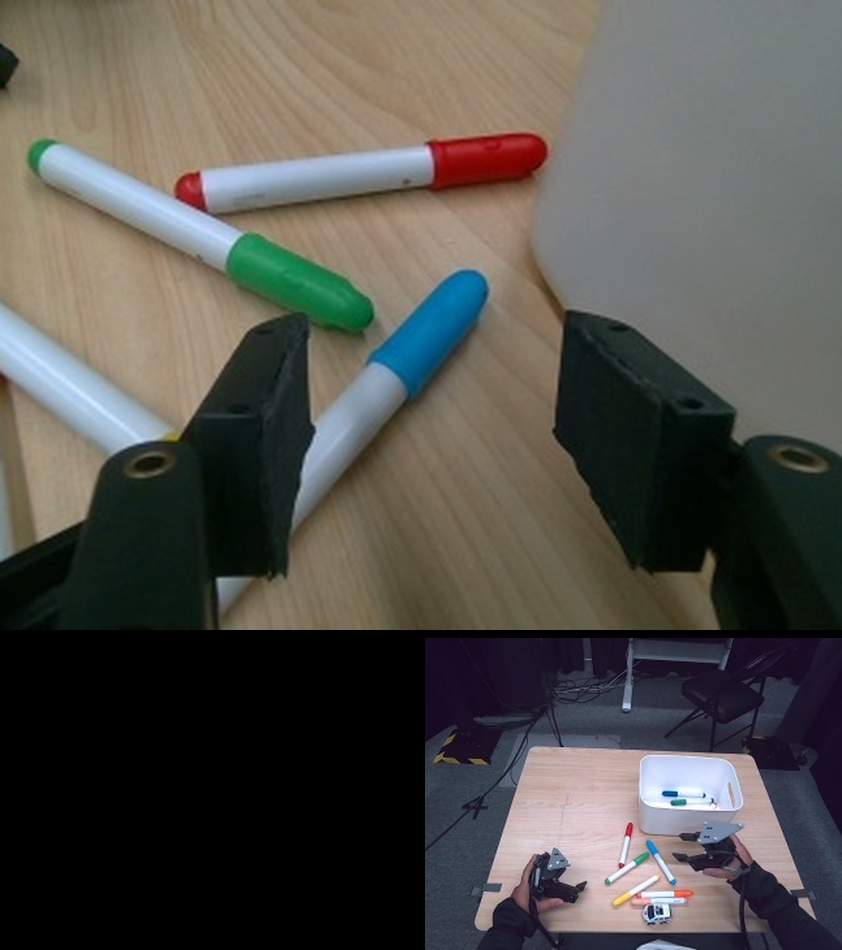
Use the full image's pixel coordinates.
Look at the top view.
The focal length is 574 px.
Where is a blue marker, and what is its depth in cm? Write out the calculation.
Position in the image: (395, 368)
Edges: (358, 373), (396, 408)
Span in pixels = sqrt((396 - 358)**2 + (408 - 373)**2) = 52 px
Real span ~ 1.4 cm
Distance from the camera = focal length * real span / span in pixels = 574 * 1.4 / 52 = 15.5 cm
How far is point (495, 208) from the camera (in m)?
0.21
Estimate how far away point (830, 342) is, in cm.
9.8
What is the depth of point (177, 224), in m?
0.18
